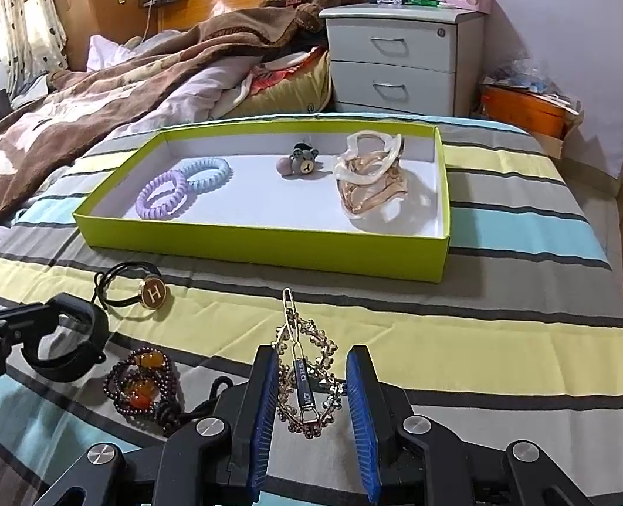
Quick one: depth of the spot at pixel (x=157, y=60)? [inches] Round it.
43 in
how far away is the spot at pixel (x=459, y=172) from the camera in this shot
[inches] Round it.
11 in
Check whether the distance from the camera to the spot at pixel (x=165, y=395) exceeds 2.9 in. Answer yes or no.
Yes
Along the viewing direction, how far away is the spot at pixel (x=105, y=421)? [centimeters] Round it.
15 cm
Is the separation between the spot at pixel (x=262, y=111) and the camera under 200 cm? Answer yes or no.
Yes
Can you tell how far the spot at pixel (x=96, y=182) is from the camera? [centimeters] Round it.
36 cm
